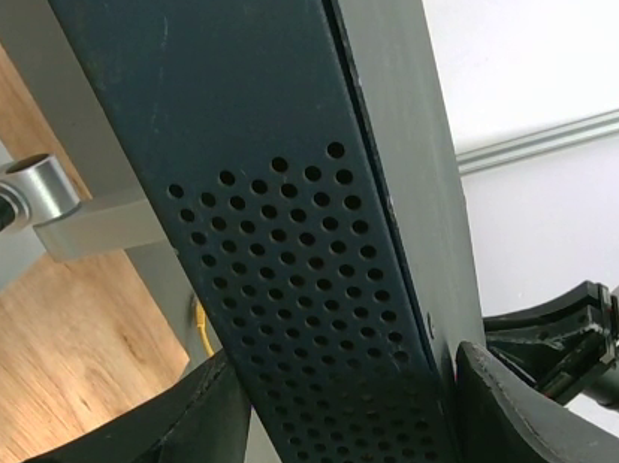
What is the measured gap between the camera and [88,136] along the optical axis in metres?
0.540

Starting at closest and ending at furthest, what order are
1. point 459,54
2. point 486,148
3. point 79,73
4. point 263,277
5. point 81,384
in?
1. point 263,277
2. point 81,384
3. point 79,73
4. point 459,54
5. point 486,148

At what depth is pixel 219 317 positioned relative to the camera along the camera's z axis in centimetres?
12.2

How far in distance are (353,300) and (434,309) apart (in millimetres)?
26

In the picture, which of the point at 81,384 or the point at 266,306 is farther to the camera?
the point at 81,384

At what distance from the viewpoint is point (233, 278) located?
0.116m

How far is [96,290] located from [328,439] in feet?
1.275

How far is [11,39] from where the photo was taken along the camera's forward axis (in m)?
0.485

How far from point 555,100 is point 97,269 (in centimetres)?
75.5

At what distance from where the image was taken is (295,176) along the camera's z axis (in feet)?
0.341

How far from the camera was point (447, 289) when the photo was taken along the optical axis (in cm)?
17.0

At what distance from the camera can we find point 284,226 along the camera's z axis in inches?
4.28

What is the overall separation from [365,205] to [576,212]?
928mm

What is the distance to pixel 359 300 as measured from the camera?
0.372 ft

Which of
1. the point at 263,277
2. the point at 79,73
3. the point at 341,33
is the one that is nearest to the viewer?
the point at 341,33

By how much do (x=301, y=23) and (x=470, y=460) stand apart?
94 millimetres

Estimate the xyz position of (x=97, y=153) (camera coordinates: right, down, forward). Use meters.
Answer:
(-0.190, -0.070, 0.545)

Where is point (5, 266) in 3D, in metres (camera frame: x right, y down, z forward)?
(-0.205, 0.024, 0.406)

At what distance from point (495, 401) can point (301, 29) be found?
7.0cm

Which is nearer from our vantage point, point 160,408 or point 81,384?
point 160,408

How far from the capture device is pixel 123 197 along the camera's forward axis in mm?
374

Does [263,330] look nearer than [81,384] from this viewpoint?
Yes

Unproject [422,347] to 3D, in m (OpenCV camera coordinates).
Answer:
(0.023, 0.024, 0.117)
